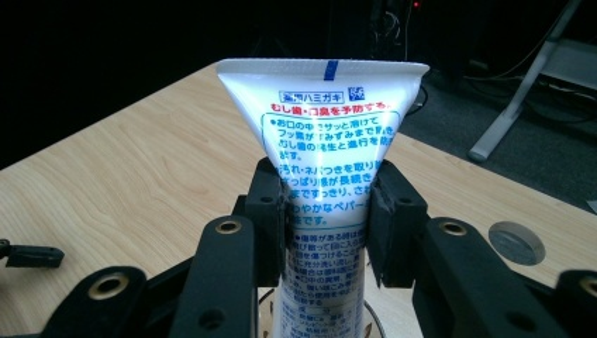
depth of pixel (272, 234)
Tell me briefly. It's roughly 7.8 centimeters from the lens.
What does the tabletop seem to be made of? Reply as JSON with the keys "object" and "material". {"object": "tabletop", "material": "wood or wood-look laminate"}
From the camera, how far is the tube at pixel (327, 175)? Tell me briefly. 8.8 centimeters or so.
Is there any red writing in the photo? Yes, there is a line of red writing on the white tube.
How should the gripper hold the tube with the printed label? Gently, without squeezing out its contents.
What's the spatial distance between the tube at pixel (327, 175) and pixel (401, 204)? Tell me briefly. Estimated: 2.3 centimeters.
